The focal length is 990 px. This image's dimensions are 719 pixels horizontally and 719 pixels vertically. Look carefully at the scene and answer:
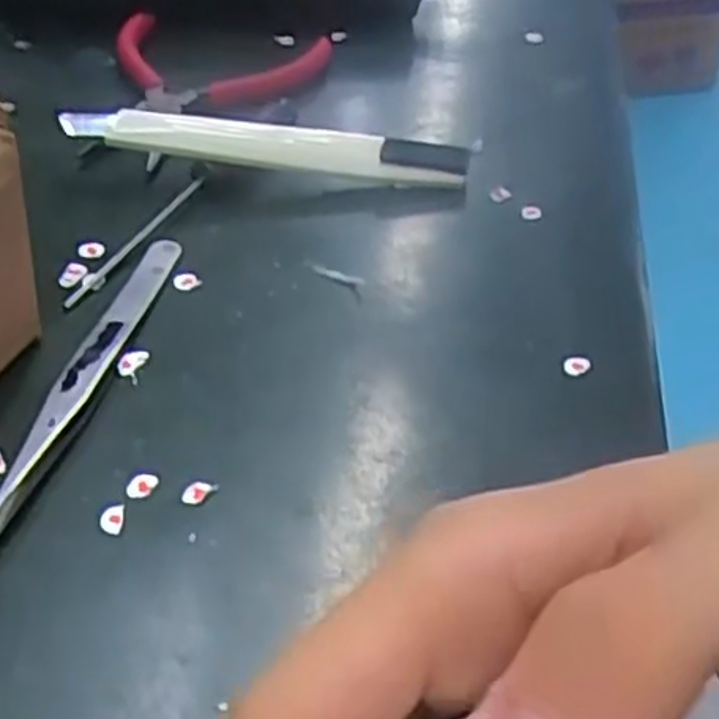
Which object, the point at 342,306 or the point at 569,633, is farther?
the point at 342,306

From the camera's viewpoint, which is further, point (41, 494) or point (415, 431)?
point (415, 431)

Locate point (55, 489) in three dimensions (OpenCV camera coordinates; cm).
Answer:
(-7.4, 3.2, 23.9)

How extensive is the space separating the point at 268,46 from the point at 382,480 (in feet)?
0.86

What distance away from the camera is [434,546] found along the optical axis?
0.15 meters

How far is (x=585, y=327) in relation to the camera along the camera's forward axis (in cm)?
29.4

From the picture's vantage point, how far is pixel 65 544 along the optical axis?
0.23 metres

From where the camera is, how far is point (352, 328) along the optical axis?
0.29 metres

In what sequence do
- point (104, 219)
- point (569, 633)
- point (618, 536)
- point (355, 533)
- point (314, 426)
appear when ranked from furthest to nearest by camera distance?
point (104, 219), point (314, 426), point (355, 533), point (618, 536), point (569, 633)

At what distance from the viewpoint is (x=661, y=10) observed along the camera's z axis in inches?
69.77

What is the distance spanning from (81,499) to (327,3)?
11.14 inches

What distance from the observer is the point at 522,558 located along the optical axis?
0.15 metres

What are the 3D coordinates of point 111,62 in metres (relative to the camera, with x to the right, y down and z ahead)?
(-0.107, -0.128, 0.415)

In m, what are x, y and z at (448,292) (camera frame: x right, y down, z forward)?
(0.028, -0.021, 0.308)

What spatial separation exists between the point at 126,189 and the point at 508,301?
5.45 inches

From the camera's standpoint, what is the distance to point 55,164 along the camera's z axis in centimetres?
34.8

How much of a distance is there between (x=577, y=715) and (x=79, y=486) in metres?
0.15

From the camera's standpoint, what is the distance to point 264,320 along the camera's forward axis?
0.953ft

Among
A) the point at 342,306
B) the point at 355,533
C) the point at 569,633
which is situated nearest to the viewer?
the point at 569,633

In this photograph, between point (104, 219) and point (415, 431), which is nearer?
point (415, 431)

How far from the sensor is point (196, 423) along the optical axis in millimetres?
259

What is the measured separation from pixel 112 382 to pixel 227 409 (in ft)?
0.11

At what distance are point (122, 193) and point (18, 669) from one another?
0.597 ft
